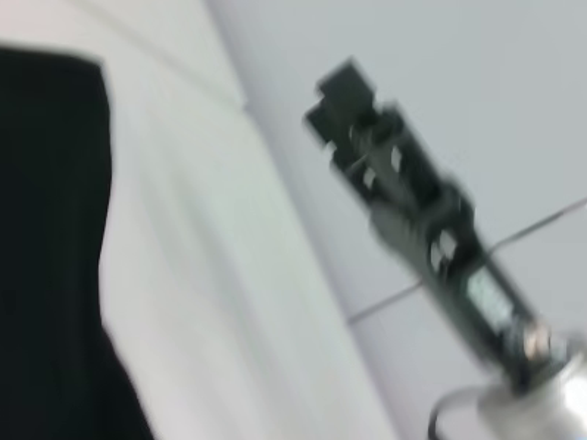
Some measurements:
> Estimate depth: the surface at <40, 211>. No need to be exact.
33cm
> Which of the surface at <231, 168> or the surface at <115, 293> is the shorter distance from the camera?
the surface at <115, 293>
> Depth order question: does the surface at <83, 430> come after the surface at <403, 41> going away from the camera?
no
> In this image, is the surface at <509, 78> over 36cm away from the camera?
yes
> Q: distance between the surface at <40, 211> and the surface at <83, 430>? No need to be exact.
8cm
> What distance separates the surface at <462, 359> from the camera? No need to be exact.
69cm
